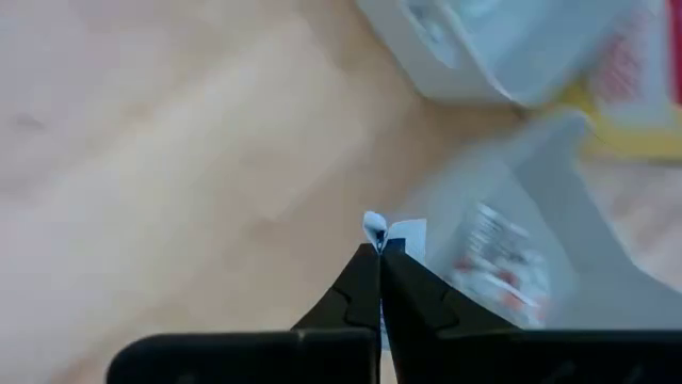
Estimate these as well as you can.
Input: How far is the surface at 521,57 from where the picture was taken? Measure in cm. Round it.
Output: 25 cm.
Input: How far is the surface at 425,83 from where the picture was taken? Measure in cm. Round it.
Output: 23 cm.
Input: How far is the surface at 264,207 from where the picture was taken? Measure in cm. Round it.
Output: 22 cm.
Input: How far is the surface at 344,144 from where the picture was taken? Measure in cm. Round it.
Output: 23 cm.
